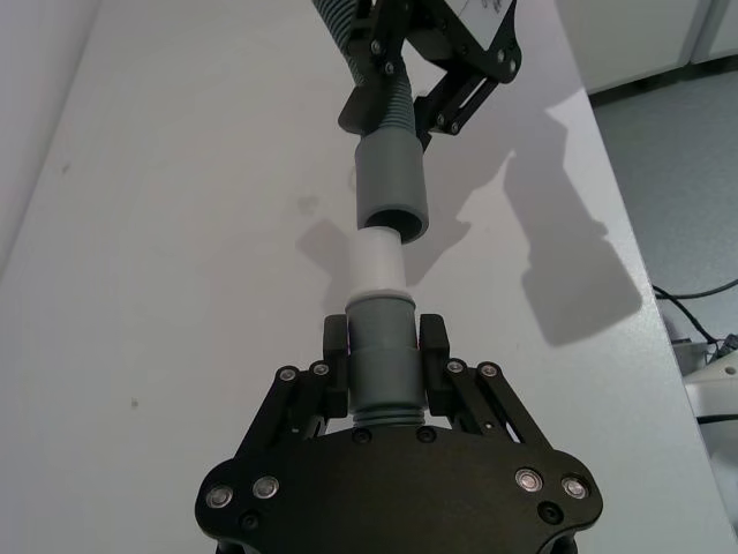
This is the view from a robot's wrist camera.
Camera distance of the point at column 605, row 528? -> 0.213m
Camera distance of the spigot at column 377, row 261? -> 0.175m
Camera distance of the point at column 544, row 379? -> 0.249m
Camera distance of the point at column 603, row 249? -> 0.275m
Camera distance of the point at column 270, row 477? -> 0.112m
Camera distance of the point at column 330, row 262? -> 0.314m
